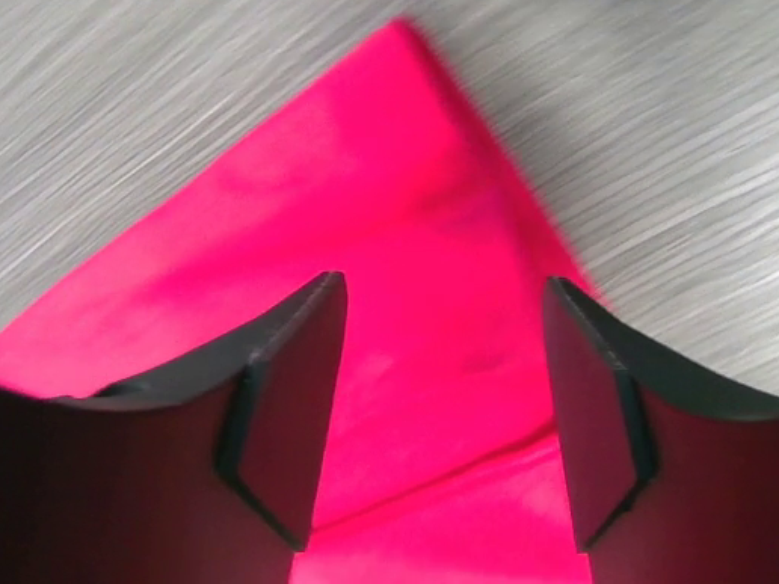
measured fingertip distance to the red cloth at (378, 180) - 7.2 cm.
